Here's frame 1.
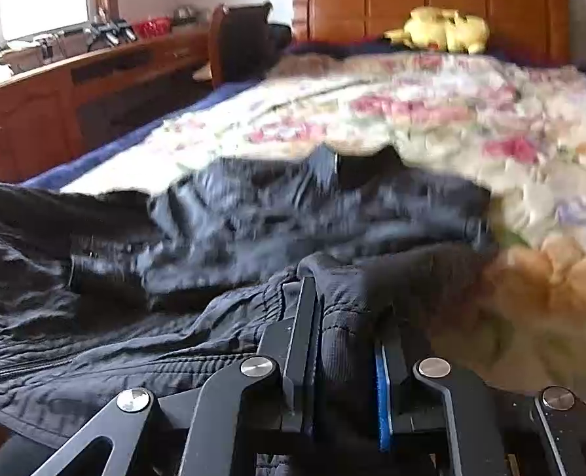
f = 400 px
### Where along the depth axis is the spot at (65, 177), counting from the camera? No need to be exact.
860 millimeters

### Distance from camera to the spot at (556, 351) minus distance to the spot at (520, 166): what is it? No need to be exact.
-334 millimeters

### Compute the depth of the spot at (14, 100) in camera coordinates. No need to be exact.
1229 millimeters

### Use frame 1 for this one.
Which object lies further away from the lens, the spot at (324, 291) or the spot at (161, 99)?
the spot at (161, 99)

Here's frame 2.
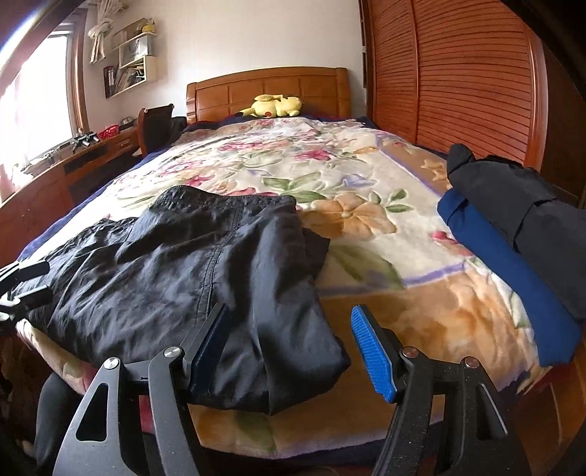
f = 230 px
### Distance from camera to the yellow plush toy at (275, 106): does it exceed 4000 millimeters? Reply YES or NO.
NO

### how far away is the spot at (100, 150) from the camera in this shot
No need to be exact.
1236 millimeters

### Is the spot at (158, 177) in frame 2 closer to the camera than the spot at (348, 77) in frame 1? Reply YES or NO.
YES

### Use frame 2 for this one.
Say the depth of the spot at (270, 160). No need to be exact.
796 millimeters

